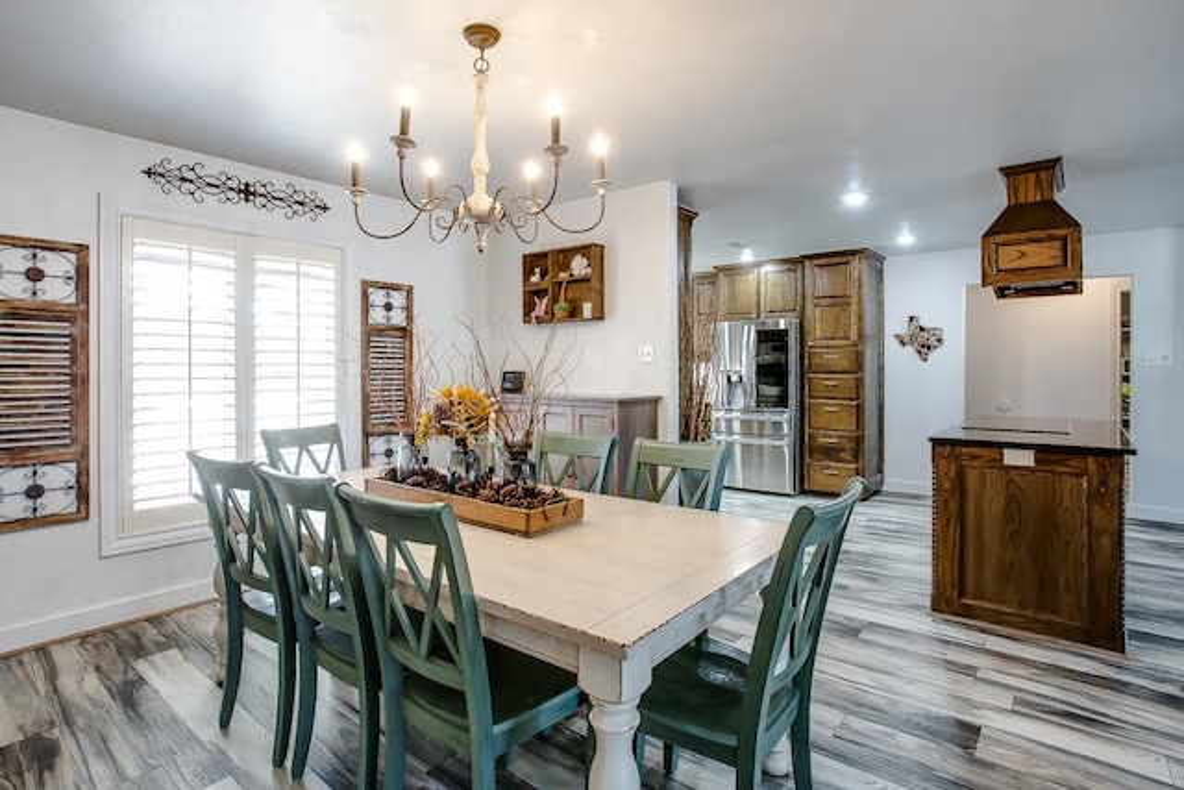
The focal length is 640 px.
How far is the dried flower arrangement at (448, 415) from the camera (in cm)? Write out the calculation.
Opposite edges: (417, 417), (490, 417)
True size ≈ 23.9 cm
Apparent size = 490 − 417 = 73 px
Distance = focal length × true size ÷ apparent size = 640 × 23.9 ÷ 73 = 209.5 cm
